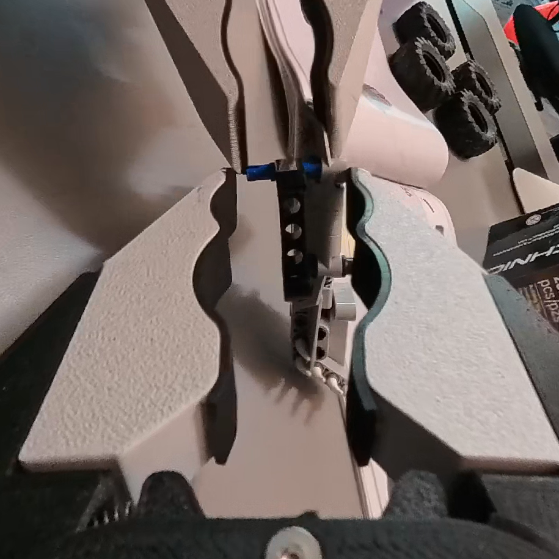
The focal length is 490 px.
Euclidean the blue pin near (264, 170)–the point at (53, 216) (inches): 2.9
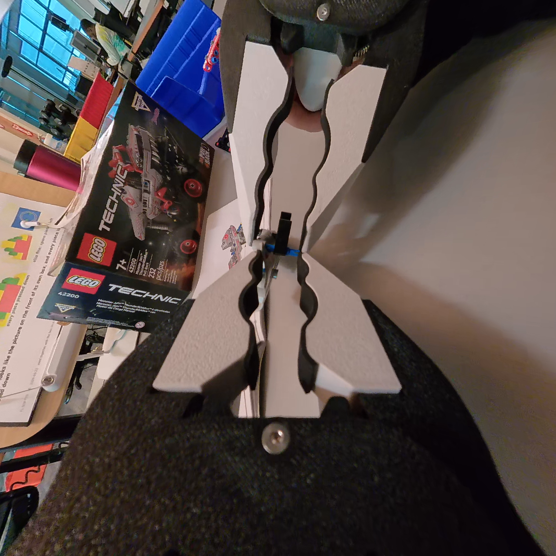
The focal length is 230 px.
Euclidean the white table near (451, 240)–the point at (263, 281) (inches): 4.8
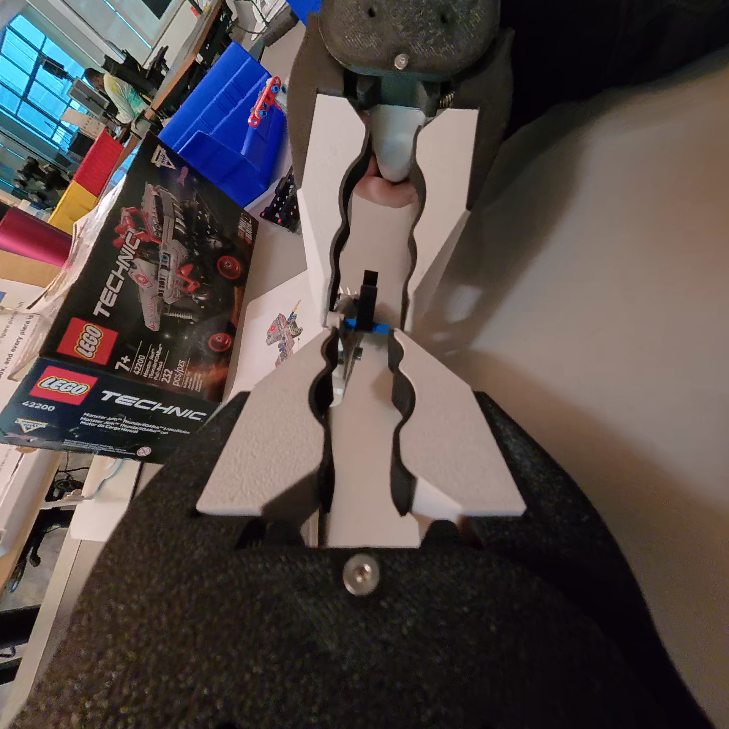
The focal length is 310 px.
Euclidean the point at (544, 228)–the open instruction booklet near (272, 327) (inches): 9.6
